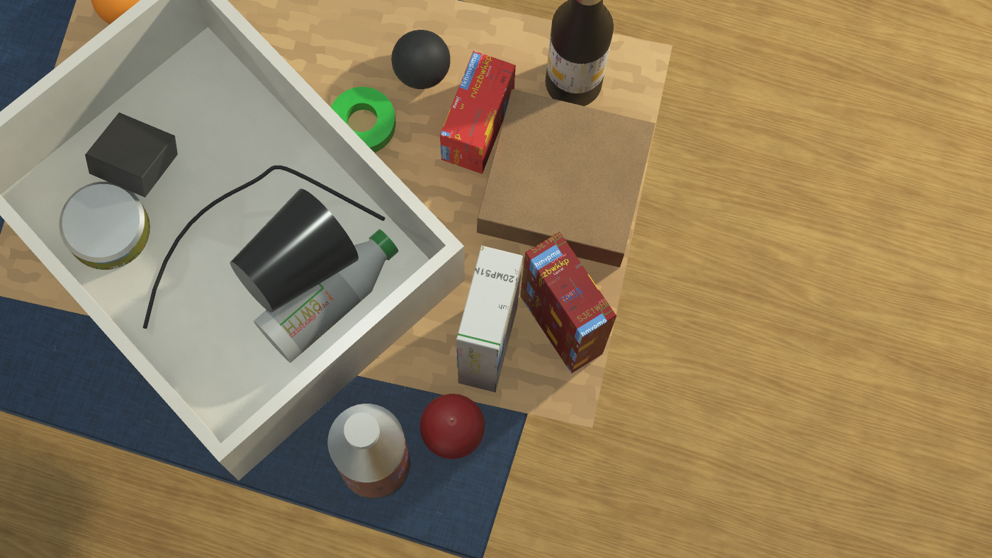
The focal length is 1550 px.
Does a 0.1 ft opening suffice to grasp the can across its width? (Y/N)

N

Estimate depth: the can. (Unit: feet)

5.0 ft

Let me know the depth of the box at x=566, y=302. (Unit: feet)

4.6 ft

